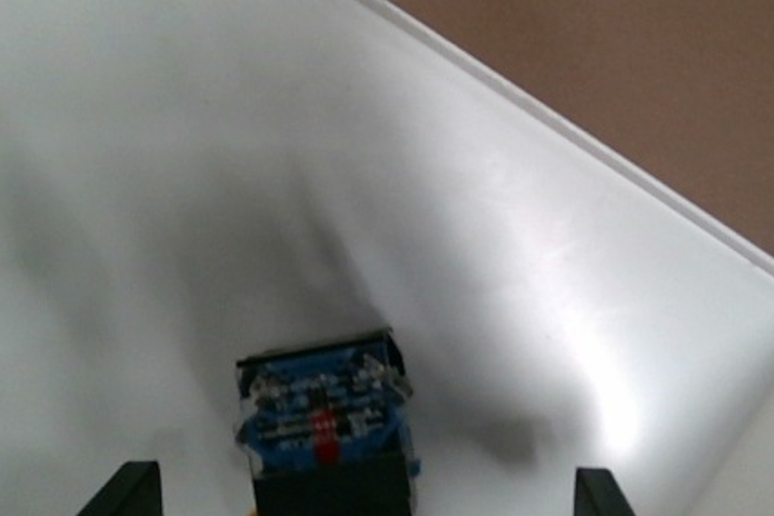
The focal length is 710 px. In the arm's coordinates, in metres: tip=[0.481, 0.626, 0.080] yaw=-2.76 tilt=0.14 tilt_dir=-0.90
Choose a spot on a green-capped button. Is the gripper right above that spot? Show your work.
Green-capped button: at (335, 491)
Where the gripper would land: (374, 484)
Offset right in the picture ≈ -0.006 m
Offset up in the picture ≈ 0.004 m
Picture right, in the arm's axes = (cos(yaw), sin(yaw)) = (cos(-2.76), sin(-2.76)) = (-0.928, -0.372)
Picture up, in the arm's axes = (-sin(yaw), cos(yaw)) = (0.372, -0.928)
Move = offset right * picture right + offset up * picture up = -0.006 * (-0.928, -0.372) + 0.004 * (0.372, -0.928) = (0.007, -0.001) m
Target = tip + move = (0.481, 0.626) + (0.007, -0.001) = (0.488, 0.625) m
Length of the move = sqrt(0.007^2 + (-0.001)^2) = 0.007 m
Lined up (within 0.02 m)? 0.007 < 0.02, so yes
